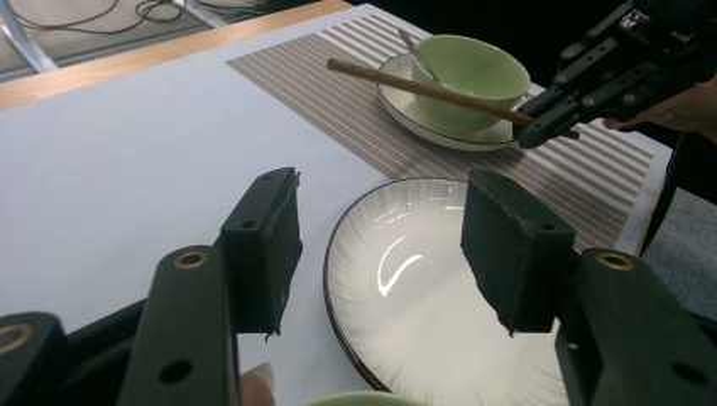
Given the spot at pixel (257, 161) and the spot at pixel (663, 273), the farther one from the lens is the spot at pixel (663, 273).
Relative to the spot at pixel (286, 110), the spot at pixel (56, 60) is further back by 1.066 m.
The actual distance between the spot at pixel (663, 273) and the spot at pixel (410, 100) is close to 1.346 m.
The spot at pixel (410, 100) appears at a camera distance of 0.421 m.
